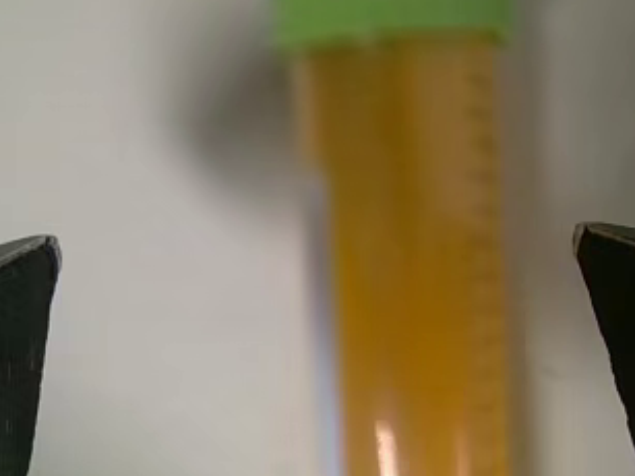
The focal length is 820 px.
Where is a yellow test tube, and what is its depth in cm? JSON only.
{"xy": [391, 34], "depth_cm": 10.5}
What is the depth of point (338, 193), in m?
0.112
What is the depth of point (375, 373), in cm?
11.4
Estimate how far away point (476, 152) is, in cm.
11.0
